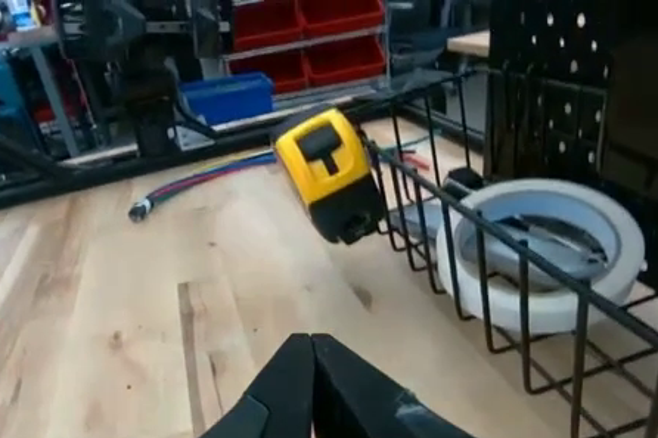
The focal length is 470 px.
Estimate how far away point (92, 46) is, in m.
0.455
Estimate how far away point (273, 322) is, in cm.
33.4
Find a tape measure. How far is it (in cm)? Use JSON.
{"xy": [317, 145], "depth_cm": 29.3}
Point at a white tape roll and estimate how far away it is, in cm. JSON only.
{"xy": [556, 199], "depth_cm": 27.4}
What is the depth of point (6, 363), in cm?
34.7
